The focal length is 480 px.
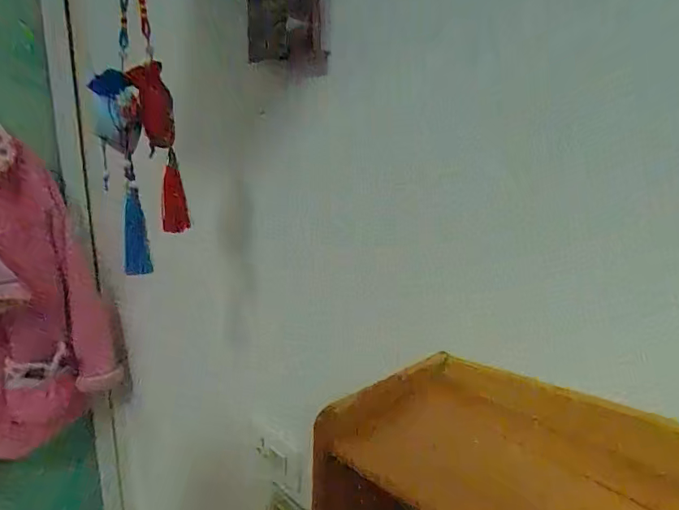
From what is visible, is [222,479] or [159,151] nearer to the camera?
[159,151]

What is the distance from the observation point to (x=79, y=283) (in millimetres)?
988

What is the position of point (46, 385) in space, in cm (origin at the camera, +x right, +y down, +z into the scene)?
(-57.0, 25.4, 93.7)

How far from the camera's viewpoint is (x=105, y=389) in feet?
3.359

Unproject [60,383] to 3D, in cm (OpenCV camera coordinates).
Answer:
(-55.6, 25.6, 95.8)

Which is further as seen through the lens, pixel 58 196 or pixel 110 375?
pixel 110 375

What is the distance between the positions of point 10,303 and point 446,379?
0.780 metres

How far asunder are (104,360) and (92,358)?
2.5 cm

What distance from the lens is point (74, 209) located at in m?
0.963

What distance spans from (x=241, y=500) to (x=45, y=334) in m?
0.546

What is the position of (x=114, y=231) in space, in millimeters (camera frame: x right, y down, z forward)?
(-459, -49, 980)

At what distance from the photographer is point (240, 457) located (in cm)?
105.6

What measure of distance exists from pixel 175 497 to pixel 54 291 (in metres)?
0.528

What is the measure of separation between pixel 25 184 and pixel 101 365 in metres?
0.395

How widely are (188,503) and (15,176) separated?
2.530 ft

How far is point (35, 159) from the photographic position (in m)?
0.884

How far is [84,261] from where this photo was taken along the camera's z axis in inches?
38.98

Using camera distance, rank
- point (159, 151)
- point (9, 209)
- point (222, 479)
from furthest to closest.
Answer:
point (222, 479) > point (9, 209) > point (159, 151)

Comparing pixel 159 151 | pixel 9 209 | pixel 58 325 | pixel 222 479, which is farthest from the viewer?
pixel 222 479

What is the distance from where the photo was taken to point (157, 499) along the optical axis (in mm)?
1084

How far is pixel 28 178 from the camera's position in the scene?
876 mm

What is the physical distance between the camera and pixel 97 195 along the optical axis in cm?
97.8

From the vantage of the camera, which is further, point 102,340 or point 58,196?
point 102,340
